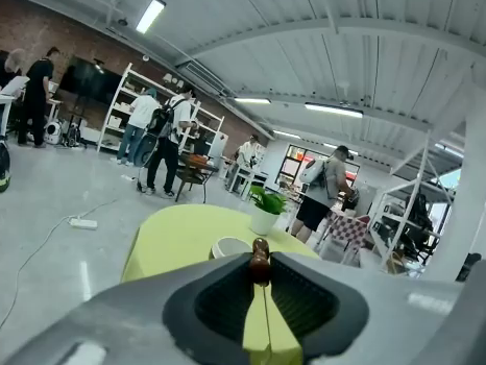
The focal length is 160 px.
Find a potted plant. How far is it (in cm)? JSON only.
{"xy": [269, 204], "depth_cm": 56.1}
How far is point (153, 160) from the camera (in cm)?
195.0
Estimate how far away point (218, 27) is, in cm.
196.2
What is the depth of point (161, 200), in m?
1.919
